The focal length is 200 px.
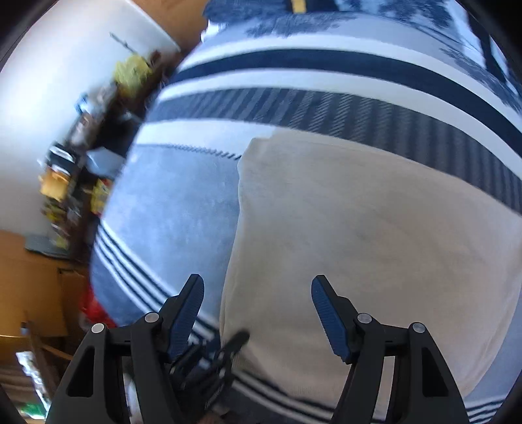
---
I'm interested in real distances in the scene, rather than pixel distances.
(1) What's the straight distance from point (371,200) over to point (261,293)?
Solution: ~19.6 cm
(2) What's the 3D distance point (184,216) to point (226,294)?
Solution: ~15.6 cm
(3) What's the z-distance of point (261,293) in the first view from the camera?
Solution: ~26.8 cm
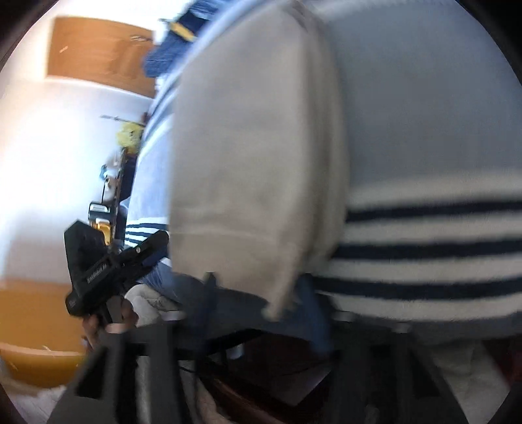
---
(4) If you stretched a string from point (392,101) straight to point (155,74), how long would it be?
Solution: ~122.6 cm
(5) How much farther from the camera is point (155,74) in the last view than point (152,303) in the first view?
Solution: 45.0 cm
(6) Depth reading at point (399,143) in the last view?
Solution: ~10.0 cm
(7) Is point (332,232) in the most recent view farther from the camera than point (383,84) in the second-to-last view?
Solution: no
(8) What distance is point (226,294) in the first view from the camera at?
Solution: ~28.4 cm
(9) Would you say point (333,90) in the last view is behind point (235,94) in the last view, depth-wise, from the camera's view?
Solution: no
